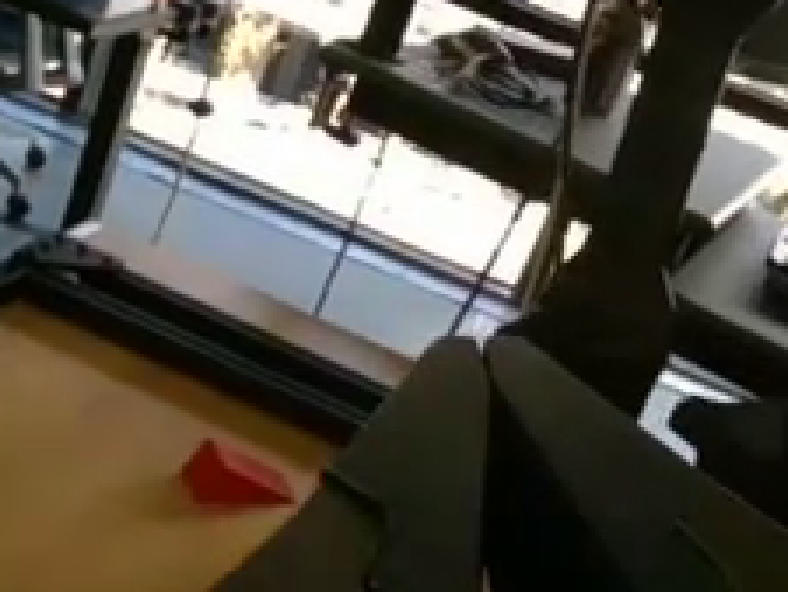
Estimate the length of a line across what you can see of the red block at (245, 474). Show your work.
True size ≈ 5.9 cm
Edges: (183, 474), (281, 474)
Apparent size = 281 - 183 = 98 px
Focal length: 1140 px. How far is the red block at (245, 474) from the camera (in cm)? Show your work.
Distance from the camera = focal length × true size / apparent size = 1140 × 5.9 / 98 = 68.6 cm
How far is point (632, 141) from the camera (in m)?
0.719
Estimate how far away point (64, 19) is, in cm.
208.1
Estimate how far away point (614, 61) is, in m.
1.347
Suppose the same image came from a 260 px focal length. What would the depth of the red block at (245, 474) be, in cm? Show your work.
Distance from the camera = focal length × true size / apparent size = 260 × 5.9 / 98 = 15.7 cm
